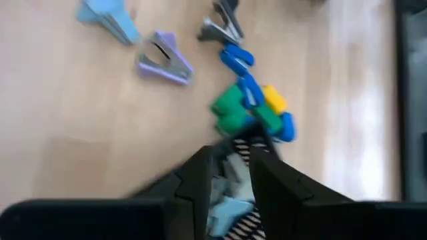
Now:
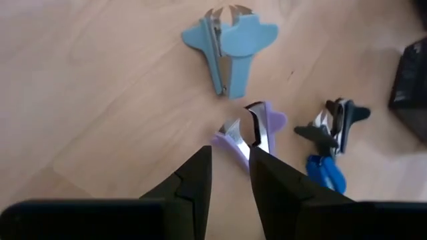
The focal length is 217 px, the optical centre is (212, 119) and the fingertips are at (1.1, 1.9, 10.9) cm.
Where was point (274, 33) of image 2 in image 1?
out of view
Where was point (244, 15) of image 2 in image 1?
out of view
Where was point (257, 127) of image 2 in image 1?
[163, 50]
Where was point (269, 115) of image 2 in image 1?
[163, 37]
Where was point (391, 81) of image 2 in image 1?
out of view
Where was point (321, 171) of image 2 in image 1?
[229, 55]
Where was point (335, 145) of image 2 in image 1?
[230, 35]
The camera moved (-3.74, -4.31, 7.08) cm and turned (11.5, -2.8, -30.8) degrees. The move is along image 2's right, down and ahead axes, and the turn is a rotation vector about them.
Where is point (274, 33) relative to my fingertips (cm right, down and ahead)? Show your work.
Same point in image 1: out of view, so can't triangulate
Depth ≈ 11.6 cm
Right of the camera = (x − centre x) × depth / focal length = (274 − 212) × 11.6 / 217 = 3.3 cm
Down from the camera = (y − centre y) × depth / focal length = (33 − 119) × 11.6 / 217 = -4.6 cm
Offset = (right, down, depth) − fingertips = (3.3, -4.6, 11.6) − (1.1, 1.9, 10.9) = (2.2, -6.5, 0.7) cm
If I closed now, would that point be between the fingertips? no
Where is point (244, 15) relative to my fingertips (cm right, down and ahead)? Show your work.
Same point in image 1: out of view, so can't triangulate
Depth ≈ 10.7 cm
Right of the camera = (x − centre x) × depth / focal length = (244 − 212) × 10.7 / 217 = 1.6 cm
Down from the camera = (y − centre y) × depth / focal length = (15 − 119) × 10.7 / 217 = -5.1 cm
Offset = (right, down, depth) − fingertips = (1.6, -5.1, 10.7) − (1.1, 1.9, 10.9) = (0.5, -7.0, -0.2) cm
If I closed now, would that point be between the fingertips? no
